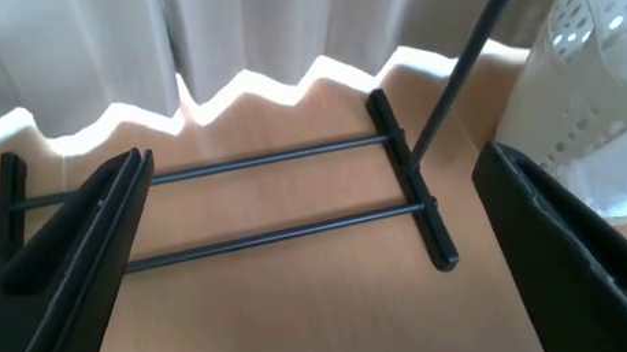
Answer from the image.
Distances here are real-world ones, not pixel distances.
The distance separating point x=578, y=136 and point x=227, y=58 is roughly 63.0 cm.
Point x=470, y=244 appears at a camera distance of 86.2 cm.
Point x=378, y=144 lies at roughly 96.1 cm from the camera.
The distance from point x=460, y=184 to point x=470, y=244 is 13.2 cm.
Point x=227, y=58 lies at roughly 89.2 cm from the camera.
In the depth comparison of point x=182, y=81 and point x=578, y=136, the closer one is point x=578, y=136.
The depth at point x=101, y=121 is 91.6 cm.
